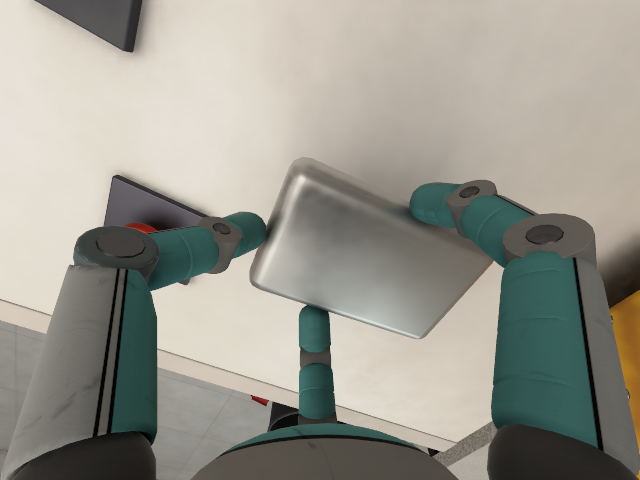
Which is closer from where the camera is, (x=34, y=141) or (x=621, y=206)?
(x=34, y=141)

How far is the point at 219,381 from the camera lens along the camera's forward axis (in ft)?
1.330

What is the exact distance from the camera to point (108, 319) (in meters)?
0.065

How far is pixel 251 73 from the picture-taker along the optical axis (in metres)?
0.211

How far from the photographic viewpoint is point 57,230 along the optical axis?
278 mm

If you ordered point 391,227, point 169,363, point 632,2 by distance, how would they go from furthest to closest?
1. point 169,363
2. point 632,2
3. point 391,227

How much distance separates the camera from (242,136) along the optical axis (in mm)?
234

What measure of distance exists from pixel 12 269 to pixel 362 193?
1.355 ft

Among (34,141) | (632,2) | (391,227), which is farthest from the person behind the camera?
(34,141)

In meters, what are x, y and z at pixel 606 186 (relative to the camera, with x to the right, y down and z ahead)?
(0.283, -0.053, 0.260)

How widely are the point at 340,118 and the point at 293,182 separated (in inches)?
4.87

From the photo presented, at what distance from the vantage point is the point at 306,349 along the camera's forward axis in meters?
0.172

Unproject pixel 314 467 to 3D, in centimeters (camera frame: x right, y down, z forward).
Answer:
(-0.1, 2.2, 2.5)

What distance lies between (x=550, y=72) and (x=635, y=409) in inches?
11.54

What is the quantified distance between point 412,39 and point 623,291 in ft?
1.299

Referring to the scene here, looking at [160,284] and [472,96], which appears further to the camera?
[472,96]

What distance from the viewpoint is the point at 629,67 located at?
21.2 centimetres

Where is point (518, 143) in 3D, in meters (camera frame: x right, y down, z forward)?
(0.181, -0.088, 0.240)

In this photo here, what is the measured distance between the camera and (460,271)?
0.163 meters

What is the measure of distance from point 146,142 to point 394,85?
22.1cm

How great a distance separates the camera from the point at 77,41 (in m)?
0.200

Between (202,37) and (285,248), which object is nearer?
(285,248)

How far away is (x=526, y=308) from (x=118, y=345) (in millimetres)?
99
